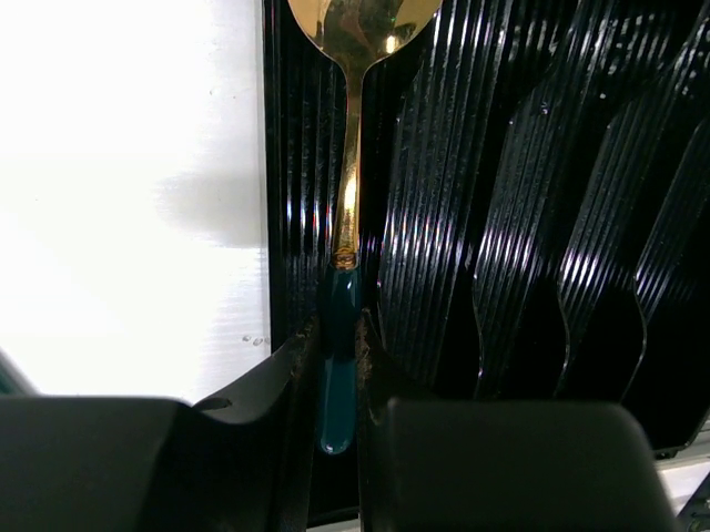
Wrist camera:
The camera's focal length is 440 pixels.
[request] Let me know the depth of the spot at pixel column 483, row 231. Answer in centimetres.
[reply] ~18.5 cm
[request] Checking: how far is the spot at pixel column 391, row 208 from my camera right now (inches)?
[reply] ~6.7 in
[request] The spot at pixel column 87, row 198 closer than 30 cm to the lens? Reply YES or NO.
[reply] YES
